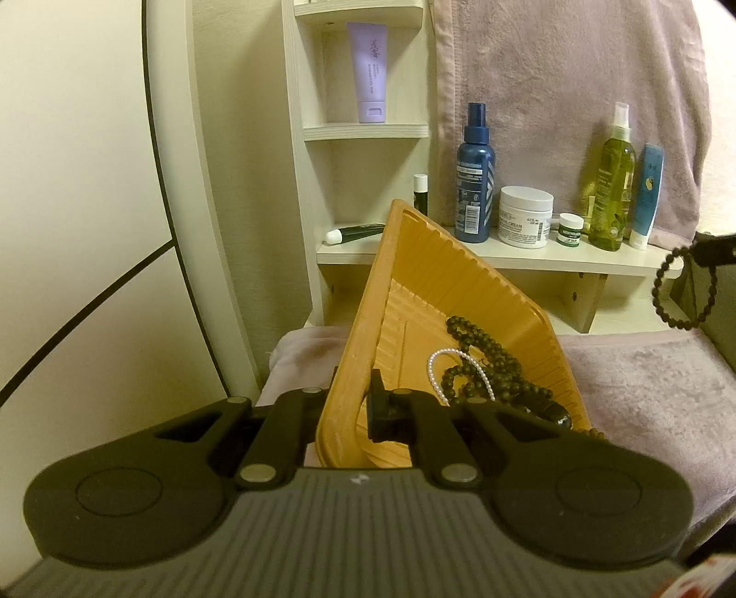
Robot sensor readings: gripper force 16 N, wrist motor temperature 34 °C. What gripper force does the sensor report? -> 16 N
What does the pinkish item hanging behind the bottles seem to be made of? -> It seems to be made of soft, fluffy towel fabric.
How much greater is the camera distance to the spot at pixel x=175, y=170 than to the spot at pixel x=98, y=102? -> 12.9cm
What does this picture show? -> A black gripper holds a tilted orange-yellow tray containing beaded jewellery, in front of a pale shelf with bottles, tubes and jars, with pinkish towels around it and another dark bead loop hanging at the right.
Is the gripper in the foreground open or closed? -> It is closed around the edge of the container it holds, with the jaws kept apart by that edge.
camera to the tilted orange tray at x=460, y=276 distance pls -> 31.7cm
